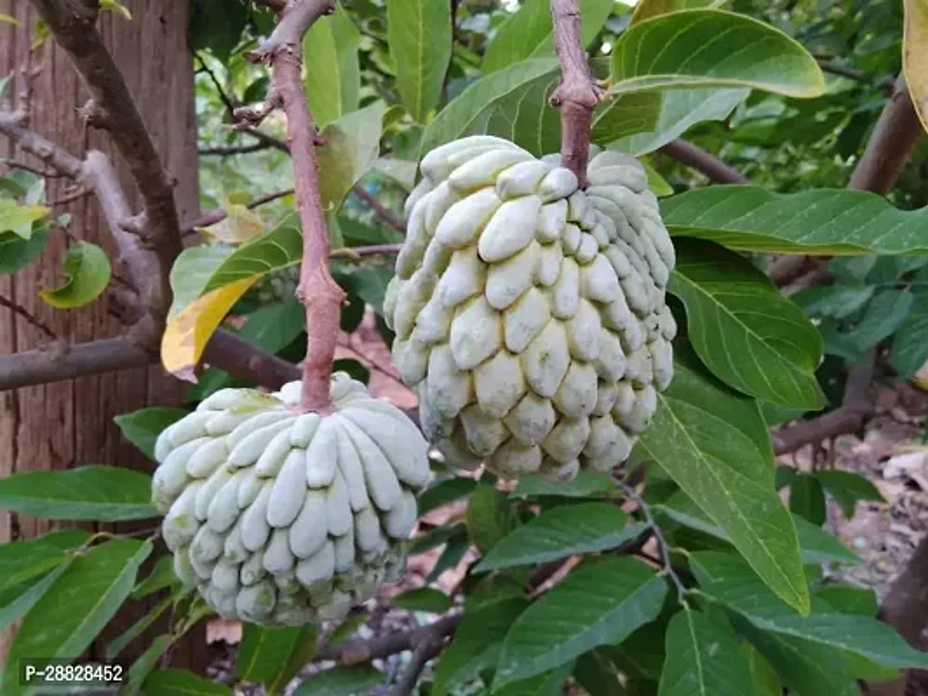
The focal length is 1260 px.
Measure the width of the small custard apple at (531, 307) from the image. [centimetres] Round it. Tell me briefly.
Approximately 8cm.
From where this photo was taken, how far away is the sunlit leaf at (712, 56)? [centimetres] Round it. Tell me briefly.
About 35cm from the camera.
Between the small custard apple at (531, 307) and the green leaf at (728, 475), which is at greater depth? Tell me briefly.
the green leaf
